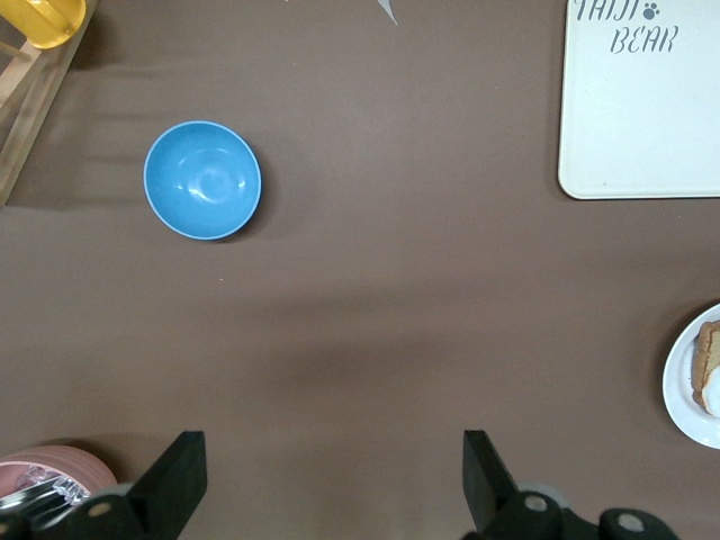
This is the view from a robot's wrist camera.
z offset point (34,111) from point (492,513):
405 mm.
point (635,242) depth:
579 mm.
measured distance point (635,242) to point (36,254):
790 mm.
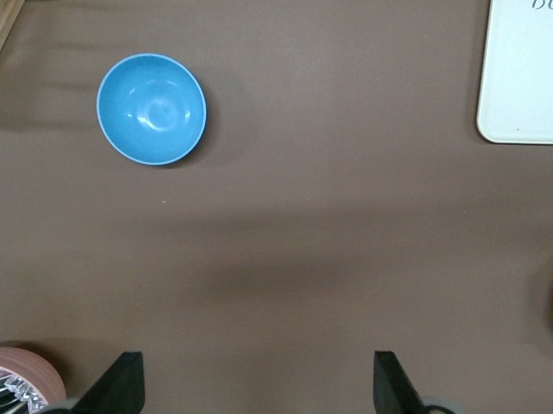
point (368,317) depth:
603 mm.
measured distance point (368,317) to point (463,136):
304 mm.
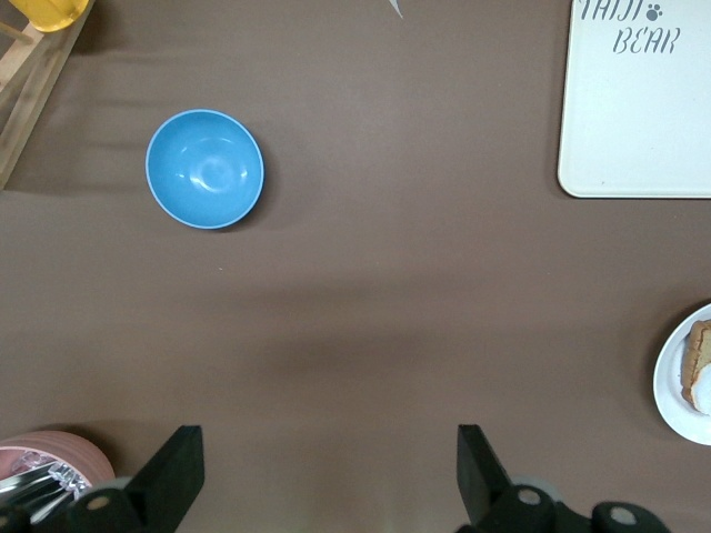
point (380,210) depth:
561 mm.
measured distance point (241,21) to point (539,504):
574 mm.
